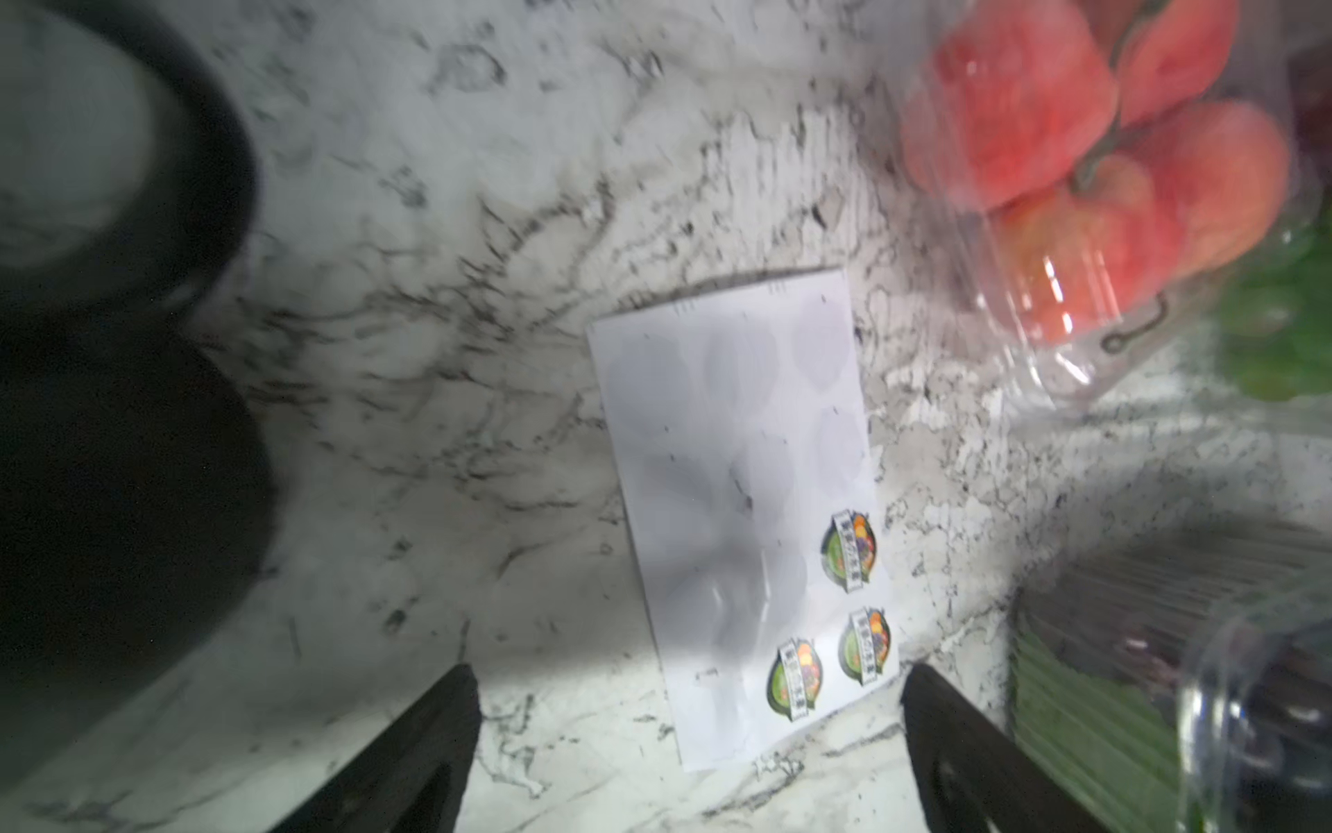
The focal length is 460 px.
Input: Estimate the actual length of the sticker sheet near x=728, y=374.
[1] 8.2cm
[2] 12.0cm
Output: 2
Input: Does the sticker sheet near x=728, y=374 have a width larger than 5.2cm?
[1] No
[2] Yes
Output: 2
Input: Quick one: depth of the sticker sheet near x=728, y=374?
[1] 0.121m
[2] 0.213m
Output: 1
